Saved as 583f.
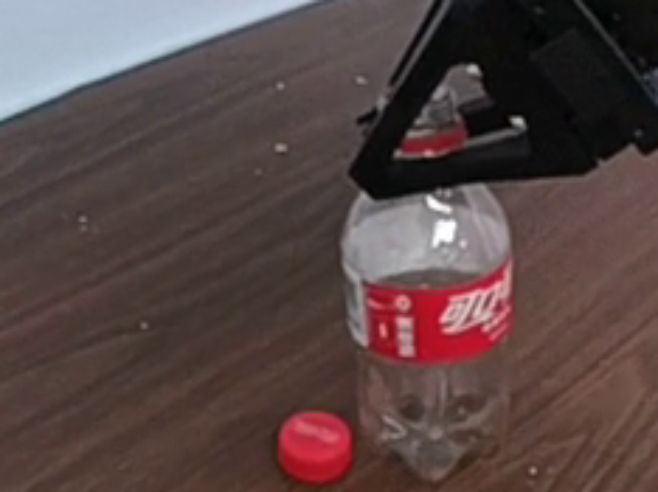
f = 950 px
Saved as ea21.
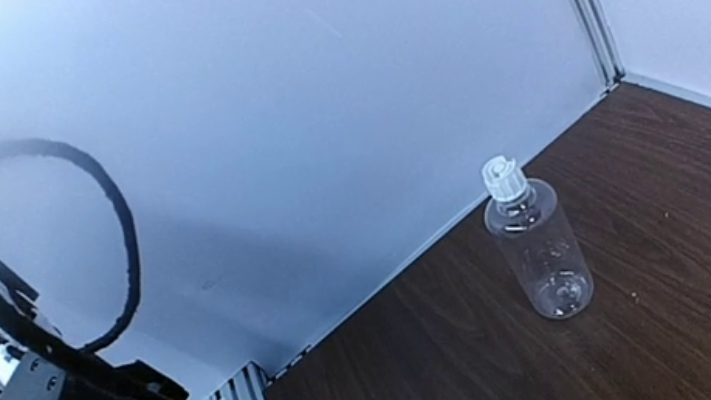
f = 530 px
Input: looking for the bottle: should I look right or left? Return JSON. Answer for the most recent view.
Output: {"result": "right"}
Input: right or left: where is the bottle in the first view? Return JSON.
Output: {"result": "right"}
